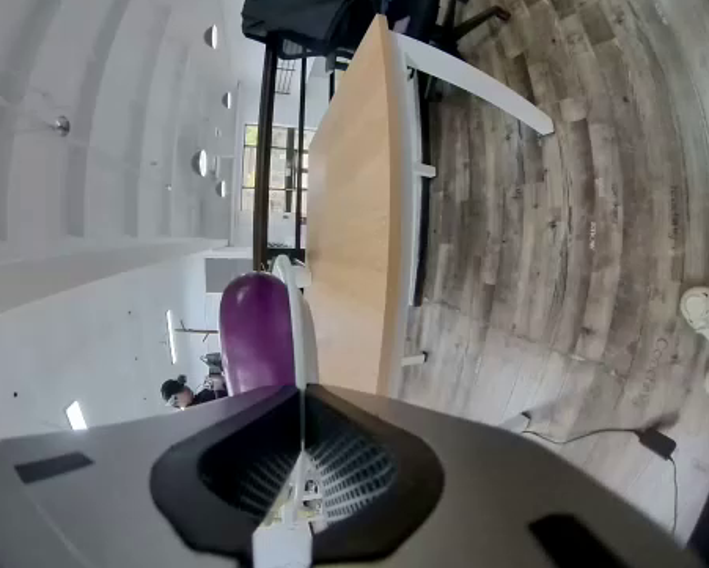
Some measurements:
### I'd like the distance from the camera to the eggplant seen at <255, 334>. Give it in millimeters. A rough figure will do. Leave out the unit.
105

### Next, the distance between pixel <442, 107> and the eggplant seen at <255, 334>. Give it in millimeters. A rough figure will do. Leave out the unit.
1542

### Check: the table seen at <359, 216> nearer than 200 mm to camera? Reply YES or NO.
NO

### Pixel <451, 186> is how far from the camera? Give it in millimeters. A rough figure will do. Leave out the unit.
1180

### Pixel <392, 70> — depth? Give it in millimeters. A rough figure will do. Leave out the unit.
363

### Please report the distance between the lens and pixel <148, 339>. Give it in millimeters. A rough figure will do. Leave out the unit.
3779

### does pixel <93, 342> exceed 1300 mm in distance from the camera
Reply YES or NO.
YES

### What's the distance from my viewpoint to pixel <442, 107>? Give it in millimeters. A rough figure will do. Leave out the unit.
1139

